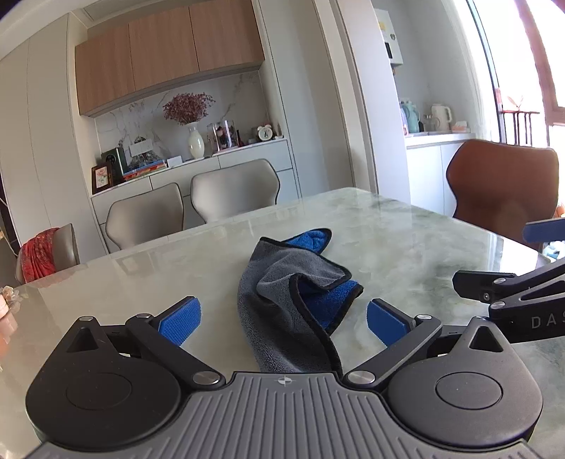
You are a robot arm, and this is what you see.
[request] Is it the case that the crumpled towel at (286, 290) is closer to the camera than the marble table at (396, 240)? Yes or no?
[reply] Yes.
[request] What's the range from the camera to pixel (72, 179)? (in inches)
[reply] 47 in.
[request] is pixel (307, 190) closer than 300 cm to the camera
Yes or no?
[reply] Yes.
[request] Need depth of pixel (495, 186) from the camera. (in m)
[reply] 0.63 m.
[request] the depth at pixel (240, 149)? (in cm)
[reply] 144 cm.
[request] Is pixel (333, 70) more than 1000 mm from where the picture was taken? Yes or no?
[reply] Yes.
